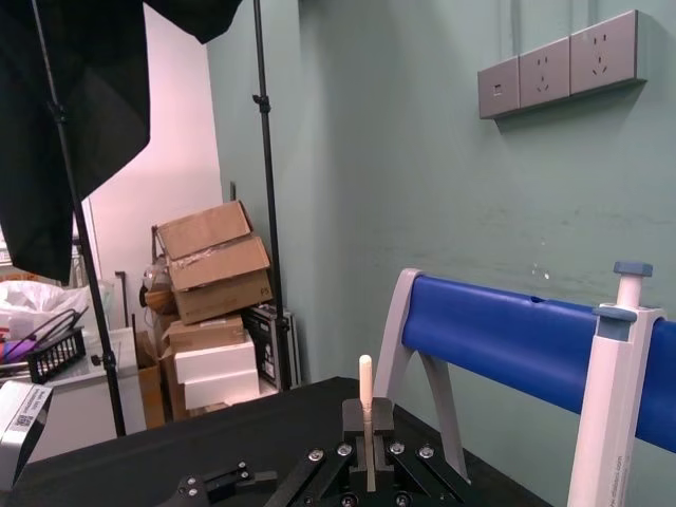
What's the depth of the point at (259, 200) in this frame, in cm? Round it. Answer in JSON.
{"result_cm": 206}

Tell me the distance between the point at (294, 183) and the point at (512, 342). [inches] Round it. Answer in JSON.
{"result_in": 55}

